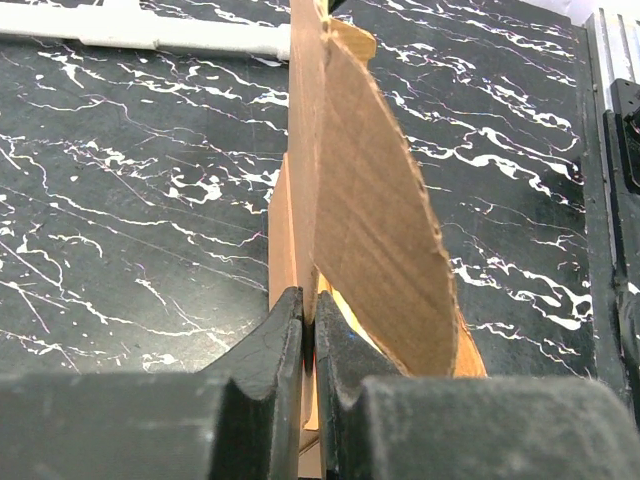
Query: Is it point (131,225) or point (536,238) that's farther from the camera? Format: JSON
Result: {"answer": "point (536,238)"}
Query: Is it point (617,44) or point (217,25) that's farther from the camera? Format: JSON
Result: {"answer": "point (617,44)"}
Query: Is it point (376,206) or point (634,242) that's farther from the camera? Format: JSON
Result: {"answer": "point (634,242)"}
